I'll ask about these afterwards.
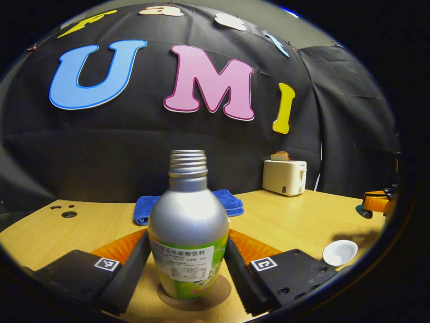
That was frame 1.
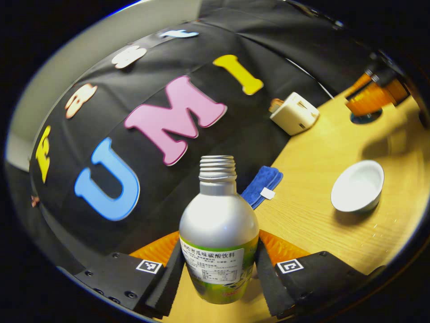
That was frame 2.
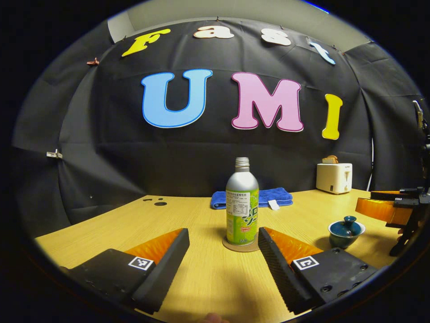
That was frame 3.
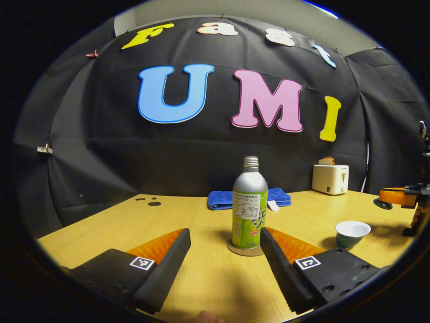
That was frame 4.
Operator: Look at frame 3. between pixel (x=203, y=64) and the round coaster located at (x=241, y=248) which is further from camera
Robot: Pixel (x=203, y=64).
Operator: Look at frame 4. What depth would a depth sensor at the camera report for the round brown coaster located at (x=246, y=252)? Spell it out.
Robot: Twenty-two centimetres.
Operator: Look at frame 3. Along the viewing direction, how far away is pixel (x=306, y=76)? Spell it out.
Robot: Fifty-four centimetres.
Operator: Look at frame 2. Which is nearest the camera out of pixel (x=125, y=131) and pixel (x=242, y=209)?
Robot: Pixel (x=242, y=209).
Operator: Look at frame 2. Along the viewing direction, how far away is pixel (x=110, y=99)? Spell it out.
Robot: Fifty-two centimetres.
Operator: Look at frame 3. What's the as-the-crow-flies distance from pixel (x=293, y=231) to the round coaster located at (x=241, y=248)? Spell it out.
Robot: Sixteen centimetres.
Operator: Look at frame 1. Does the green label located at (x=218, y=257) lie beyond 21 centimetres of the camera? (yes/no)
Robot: No.
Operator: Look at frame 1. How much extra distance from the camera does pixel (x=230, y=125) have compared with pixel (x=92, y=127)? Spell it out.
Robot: Twenty-three centimetres.
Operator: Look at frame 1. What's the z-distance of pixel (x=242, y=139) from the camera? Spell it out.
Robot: Fifty-seven centimetres.
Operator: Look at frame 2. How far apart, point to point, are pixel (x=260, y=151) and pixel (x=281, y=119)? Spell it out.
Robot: Twenty-two centimetres.
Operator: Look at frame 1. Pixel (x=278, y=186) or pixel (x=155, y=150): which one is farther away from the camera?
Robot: Pixel (x=278, y=186).
